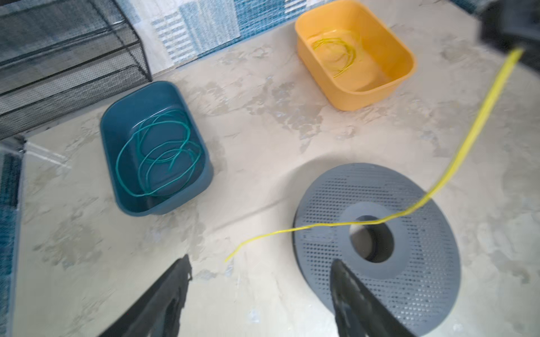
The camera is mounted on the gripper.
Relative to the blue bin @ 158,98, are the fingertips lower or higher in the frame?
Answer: lower
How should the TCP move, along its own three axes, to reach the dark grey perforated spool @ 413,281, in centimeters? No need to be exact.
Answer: right: 19 centimeters / down: 13 centimeters / forward: 8 centimeters
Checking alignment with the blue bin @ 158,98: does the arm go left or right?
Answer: left
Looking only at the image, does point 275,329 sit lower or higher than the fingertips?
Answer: lower
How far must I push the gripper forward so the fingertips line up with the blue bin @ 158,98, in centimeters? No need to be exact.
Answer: 37 centimeters
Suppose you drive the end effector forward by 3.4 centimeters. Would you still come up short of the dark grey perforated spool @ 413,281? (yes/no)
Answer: yes
